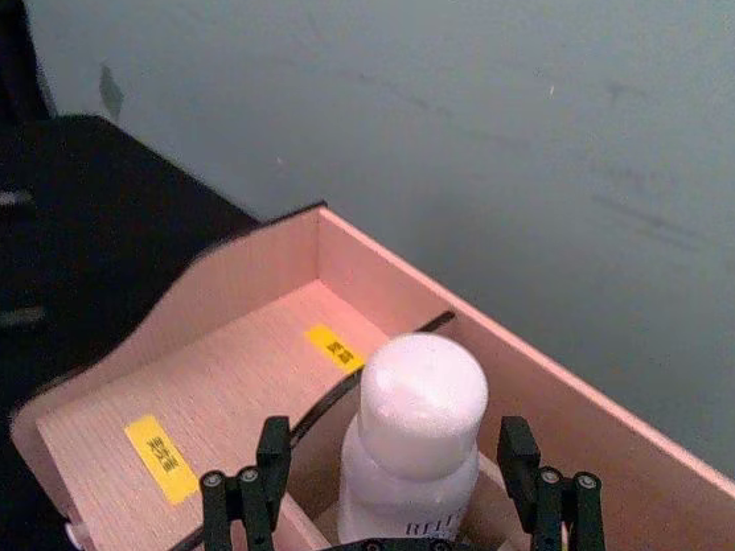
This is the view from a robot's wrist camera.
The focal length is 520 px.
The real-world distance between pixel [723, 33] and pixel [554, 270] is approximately 154 millimetres.
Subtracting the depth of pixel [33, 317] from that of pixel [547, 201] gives 51 millimetres.
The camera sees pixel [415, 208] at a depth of 391 millimetres.
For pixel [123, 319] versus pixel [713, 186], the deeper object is pixel [123, 319].
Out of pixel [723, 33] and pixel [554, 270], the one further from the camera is pixel [554, 270].
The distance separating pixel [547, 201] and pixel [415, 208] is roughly 107 millimetres.
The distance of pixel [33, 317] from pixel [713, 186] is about 342 millimetres.
